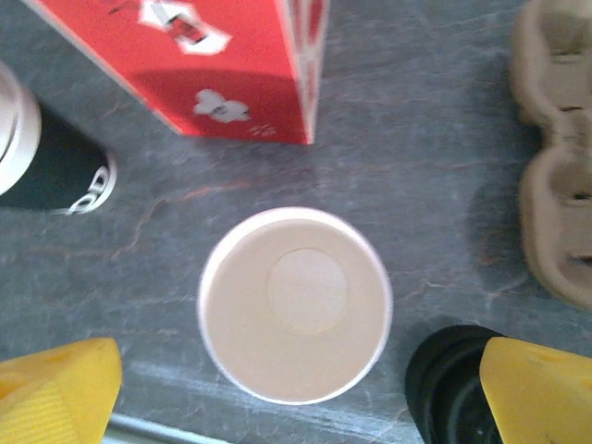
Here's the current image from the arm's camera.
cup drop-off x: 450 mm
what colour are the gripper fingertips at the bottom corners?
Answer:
yellow
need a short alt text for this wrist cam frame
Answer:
Top-down view of an empty paper cup between gripper fingers
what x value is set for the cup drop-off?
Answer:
450 mm
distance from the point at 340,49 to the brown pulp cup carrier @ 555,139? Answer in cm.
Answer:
~17.1 cm
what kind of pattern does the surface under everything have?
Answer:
It has a dark grey stone or marble look with pale and brownish veins.
